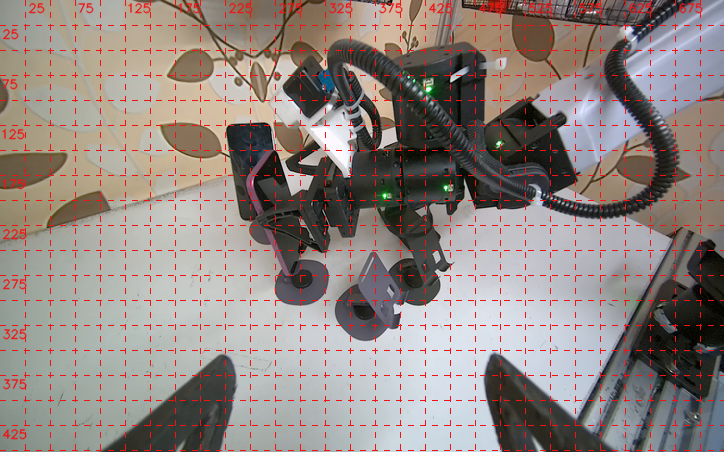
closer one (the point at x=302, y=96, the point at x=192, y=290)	the point at x=302, y=96
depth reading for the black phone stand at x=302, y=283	0.397 m
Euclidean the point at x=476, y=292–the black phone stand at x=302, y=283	0.280 m
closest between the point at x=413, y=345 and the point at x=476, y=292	the point at x=413, y=345
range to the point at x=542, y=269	0.448 m
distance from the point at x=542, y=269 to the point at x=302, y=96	0.474 m
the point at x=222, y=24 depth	0.485 m
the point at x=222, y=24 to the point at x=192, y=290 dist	0.467 m
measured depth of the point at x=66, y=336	0.331 m
